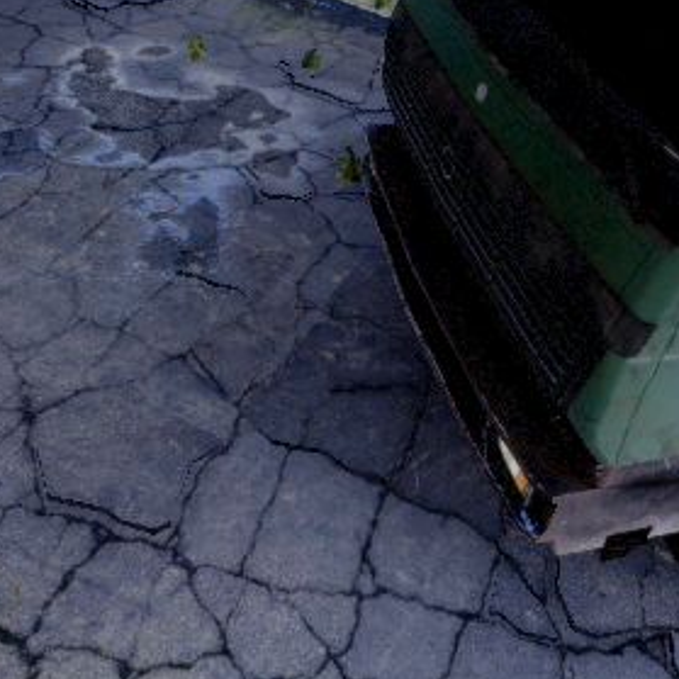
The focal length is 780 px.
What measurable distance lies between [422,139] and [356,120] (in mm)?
3885

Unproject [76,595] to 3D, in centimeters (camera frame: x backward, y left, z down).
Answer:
(-422, 122, 114)

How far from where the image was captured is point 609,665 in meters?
4.18

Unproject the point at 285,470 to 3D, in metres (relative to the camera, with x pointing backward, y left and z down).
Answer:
(-4.80, 0.28, 0.69)

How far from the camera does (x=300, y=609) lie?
14.0ft

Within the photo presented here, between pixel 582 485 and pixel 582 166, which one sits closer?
pixel 582 166

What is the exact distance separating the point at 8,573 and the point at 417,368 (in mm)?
2528

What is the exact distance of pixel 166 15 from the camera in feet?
29.5

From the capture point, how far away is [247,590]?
4.31 m

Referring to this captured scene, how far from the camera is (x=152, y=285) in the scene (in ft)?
18.8

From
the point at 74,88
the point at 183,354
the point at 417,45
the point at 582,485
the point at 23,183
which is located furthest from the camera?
the point at 74,88

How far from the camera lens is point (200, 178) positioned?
671 cm

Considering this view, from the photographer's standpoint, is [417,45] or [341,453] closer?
[417,45]

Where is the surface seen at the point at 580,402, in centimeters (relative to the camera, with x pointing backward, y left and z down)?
(-295, -91, 21)

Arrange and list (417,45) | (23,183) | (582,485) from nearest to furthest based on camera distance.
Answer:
(582,485) → (417,45) → (23,183)

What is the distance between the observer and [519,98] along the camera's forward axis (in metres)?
3.21

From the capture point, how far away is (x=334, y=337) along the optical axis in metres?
5.55

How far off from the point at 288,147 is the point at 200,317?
239 centimetres

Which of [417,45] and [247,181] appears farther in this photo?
[247,181]

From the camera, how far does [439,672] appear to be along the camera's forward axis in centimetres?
412

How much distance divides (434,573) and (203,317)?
228 cm

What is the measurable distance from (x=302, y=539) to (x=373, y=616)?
1.78 feet

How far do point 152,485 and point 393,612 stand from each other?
4.70 feet
